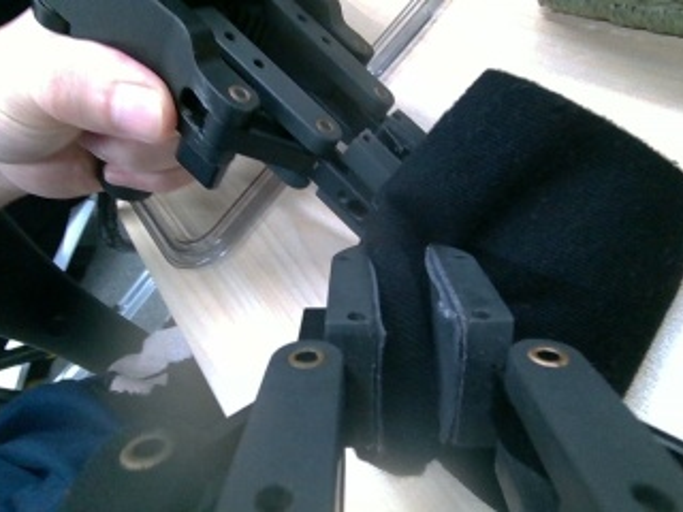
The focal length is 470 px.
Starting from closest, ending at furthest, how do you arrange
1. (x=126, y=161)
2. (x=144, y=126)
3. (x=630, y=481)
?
(x=630, y=481) < (x=144, y=126) < (x=126, y=161)

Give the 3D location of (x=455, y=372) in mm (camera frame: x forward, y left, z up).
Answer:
(68, -17, -17)

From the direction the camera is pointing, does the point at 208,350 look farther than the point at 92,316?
No

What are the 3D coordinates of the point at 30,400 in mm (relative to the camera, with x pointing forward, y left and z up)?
(314, 206, -96)

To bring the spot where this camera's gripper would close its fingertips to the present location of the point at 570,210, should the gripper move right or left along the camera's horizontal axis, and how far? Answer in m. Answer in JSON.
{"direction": "right", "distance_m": 0.027}

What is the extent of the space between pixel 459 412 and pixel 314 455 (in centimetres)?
2.9

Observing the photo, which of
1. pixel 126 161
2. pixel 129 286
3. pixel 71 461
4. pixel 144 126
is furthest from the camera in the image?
pixel 129 286

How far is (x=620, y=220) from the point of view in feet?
0.25

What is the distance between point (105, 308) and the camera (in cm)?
47.9

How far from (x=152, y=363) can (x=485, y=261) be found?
1.012ft

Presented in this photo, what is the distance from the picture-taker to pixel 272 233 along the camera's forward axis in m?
0.21

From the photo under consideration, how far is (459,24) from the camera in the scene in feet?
0.65

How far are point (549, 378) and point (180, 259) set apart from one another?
7.81 inches

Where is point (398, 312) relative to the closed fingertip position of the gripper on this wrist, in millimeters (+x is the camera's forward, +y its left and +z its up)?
(-29, 3, -4)

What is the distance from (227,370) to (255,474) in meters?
0.14

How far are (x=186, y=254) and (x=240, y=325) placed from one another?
5.3cm

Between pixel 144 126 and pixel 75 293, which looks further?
pixel 75 293

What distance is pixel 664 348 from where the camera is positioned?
112mm

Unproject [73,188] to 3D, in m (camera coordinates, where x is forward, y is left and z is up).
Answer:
(0.180, 0.103, 0.026)

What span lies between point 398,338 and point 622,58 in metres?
0.14

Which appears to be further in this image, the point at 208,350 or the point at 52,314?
the point at 52,314

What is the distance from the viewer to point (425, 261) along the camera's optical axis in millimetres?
88

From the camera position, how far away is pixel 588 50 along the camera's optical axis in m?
0.16

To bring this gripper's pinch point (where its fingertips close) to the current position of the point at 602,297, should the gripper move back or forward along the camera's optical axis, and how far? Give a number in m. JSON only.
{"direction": "back", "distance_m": 0.034}

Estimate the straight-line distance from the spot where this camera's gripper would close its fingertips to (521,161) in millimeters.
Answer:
44

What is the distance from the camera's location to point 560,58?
0.16 metres

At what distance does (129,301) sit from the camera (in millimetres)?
1312
